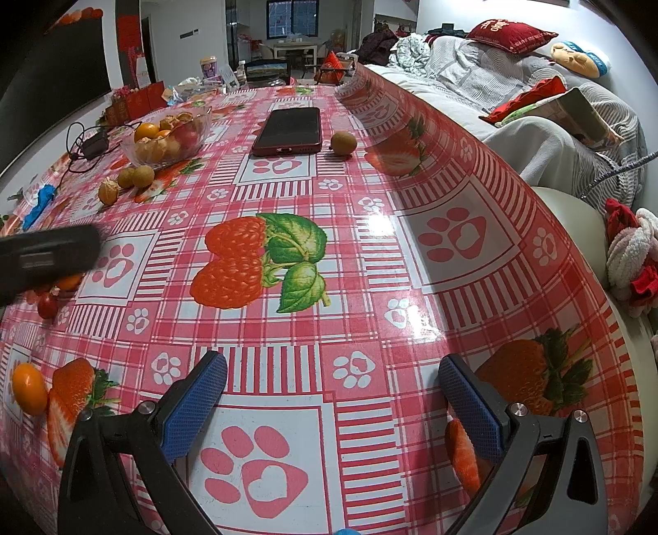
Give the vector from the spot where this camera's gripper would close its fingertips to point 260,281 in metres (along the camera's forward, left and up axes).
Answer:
(0.011, 0.041, 0.036)

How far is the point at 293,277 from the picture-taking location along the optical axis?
142 millimetres

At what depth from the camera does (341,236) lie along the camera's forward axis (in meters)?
0.162

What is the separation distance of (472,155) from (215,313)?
187 millimetres

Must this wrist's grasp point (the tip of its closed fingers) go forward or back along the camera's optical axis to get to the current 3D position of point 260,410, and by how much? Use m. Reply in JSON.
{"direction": "back", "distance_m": 0.030}

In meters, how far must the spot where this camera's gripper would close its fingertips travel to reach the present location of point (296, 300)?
0.033

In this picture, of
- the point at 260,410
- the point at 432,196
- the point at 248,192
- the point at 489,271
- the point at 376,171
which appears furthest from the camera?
the point at 376,171

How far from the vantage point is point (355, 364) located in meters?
0.113

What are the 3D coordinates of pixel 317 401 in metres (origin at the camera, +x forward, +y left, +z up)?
(0.102, 0.006, -0.053)

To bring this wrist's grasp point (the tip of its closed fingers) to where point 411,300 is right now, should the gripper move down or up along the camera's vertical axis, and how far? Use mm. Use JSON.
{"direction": "up", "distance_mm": 26}

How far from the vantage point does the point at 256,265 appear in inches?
5.79

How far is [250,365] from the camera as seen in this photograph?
11.1 cm

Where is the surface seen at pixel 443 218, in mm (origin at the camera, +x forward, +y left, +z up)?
(157, -76, 42)

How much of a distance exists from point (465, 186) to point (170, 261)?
0.206 m

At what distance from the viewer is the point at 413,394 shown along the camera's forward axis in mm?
103

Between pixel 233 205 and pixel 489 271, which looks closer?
pixel 489 271

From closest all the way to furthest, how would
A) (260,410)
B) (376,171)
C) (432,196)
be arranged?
1. (260,410)
2. (432,196)
3. (376,171)

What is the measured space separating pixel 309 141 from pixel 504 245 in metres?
0.210

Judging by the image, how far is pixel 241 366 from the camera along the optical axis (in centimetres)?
11.1

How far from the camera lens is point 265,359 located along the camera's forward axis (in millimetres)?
113

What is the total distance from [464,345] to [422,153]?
0.169 metres

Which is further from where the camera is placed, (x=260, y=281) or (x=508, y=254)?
(x=260, y=281)

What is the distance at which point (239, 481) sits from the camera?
0.078 metres

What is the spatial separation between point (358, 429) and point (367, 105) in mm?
408

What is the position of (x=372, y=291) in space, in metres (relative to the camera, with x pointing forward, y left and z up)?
(0.137, -0.022, -0.006)

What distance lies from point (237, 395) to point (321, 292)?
6.9cm
